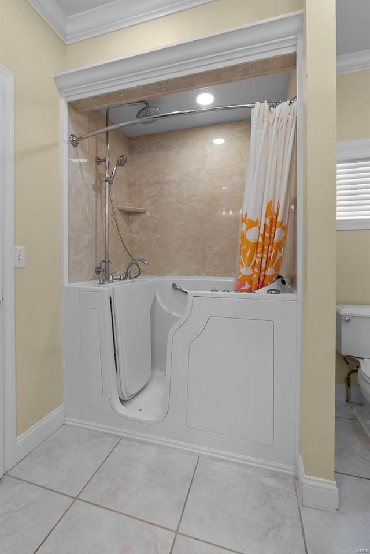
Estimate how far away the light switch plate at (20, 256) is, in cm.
134.3
